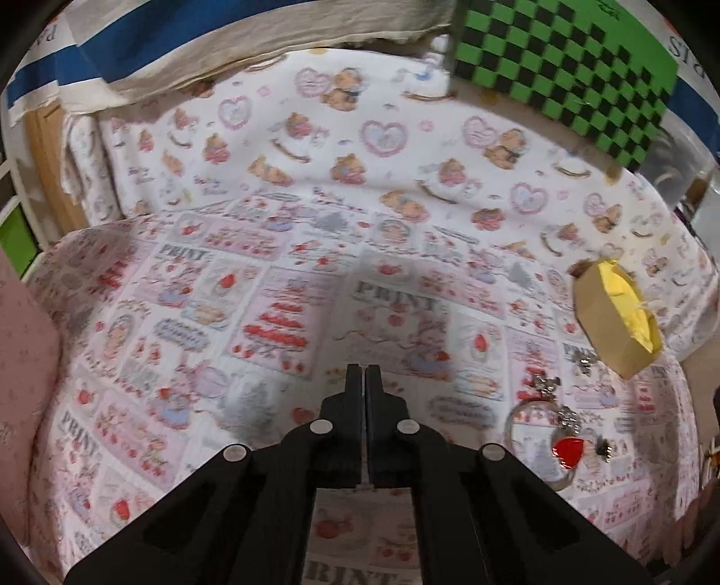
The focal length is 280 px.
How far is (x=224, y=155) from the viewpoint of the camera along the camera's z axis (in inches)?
8.37

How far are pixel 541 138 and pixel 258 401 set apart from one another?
261 millimetres

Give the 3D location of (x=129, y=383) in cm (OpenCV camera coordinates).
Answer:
(-13.9, 5.0, 12.0)

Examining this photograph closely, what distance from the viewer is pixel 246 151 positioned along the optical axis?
0.691 feet

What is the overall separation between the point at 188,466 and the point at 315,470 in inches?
3.54

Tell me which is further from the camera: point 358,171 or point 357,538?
point 358,171

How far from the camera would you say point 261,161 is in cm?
21.9

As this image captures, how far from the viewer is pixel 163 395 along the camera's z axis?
121mm

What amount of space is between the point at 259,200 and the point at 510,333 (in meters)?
0.244

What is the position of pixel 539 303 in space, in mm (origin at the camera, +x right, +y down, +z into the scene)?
(156, 3, 202)

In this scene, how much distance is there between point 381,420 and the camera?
0.081 meters

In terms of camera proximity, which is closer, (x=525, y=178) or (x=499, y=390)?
(x=499, y=390)

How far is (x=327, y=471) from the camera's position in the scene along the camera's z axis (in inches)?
2.48

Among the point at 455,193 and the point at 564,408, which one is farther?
the point at 455,193

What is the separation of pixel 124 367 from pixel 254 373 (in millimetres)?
93

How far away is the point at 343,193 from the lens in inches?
9.27

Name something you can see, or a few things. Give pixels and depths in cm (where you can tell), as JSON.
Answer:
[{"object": "gold octagonal box", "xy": [603, 333]}, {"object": "printed cloth", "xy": [279, 315], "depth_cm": 16.1}, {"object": "red heart charm", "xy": [568, 451], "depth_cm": 12.2}, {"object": "clear bangle", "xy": [518, 439]}]

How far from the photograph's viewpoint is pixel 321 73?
0.153 meters
